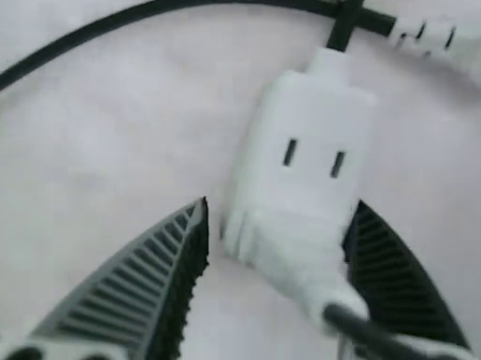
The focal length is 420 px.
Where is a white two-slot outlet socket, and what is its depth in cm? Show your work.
Location: (307, 169)
Edge pixels: (290, 212), (320, 50)
Size in pixels = √((320 − 290)² + (212 − 50)²) = 165 px
Physical size ≈ 4.7 cm
Depth = focal length × physical size ÷ size in pixels = 420 × 4.7 ÷ 165 = 12.0 cm
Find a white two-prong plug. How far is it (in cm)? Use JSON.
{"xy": [480, 52], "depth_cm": 11.5}
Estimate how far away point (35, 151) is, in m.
0.132
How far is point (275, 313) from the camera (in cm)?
14.1
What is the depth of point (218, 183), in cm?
13.1
